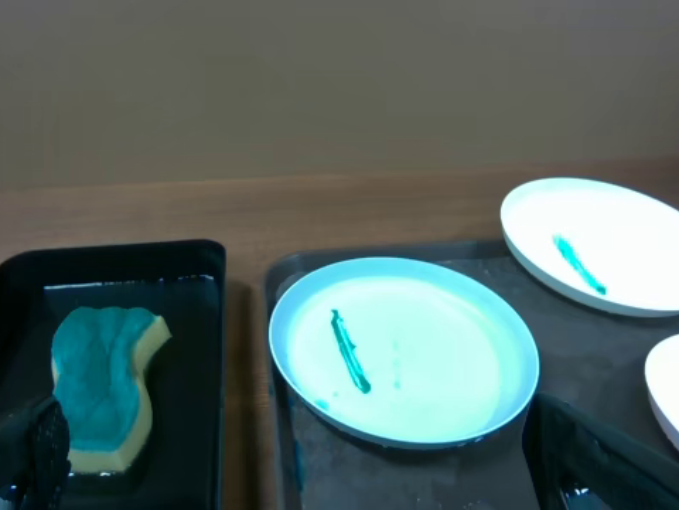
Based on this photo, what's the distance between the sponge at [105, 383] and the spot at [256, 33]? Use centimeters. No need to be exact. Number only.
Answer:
41
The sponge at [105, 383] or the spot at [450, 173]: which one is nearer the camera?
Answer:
sponge at [105, 383]
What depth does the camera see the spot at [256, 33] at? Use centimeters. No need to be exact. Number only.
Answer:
51
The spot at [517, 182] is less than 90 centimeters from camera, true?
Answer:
yes
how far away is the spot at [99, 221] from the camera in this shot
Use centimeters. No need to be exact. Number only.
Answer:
49
